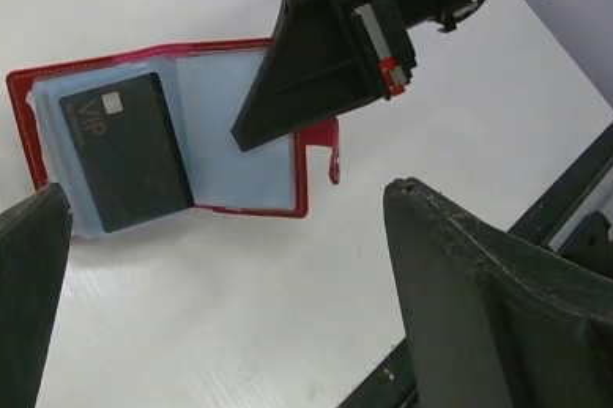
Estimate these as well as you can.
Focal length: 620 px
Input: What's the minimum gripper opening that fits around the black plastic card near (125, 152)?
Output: 52 mm wide.
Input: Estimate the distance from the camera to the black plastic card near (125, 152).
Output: I'd say 335 mm.
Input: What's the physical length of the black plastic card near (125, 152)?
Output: 80 mm, roughly.
